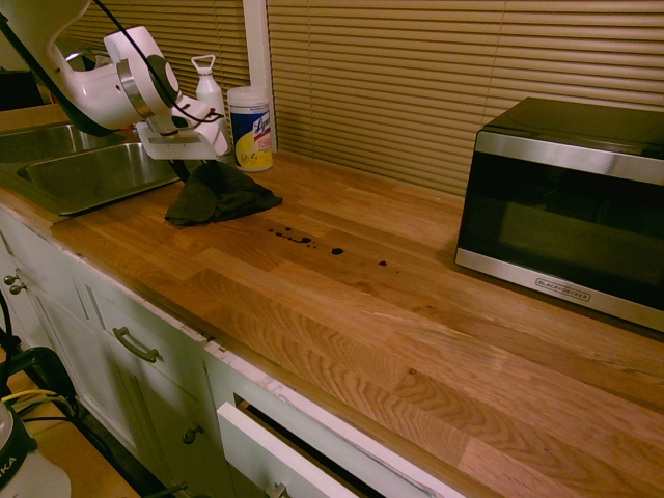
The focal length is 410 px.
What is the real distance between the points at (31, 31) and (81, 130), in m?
0.189
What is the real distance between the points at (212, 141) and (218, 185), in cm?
12.4
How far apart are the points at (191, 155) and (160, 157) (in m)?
0.094
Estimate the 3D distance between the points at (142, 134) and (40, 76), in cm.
28.2
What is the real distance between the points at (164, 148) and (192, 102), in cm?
12.8
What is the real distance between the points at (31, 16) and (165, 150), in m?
0.389
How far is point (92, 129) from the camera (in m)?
0.670
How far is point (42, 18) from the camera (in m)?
0.482
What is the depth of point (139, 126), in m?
0.860
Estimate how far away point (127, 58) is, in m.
0.656
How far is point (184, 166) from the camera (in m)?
0.910
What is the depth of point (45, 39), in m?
0.516
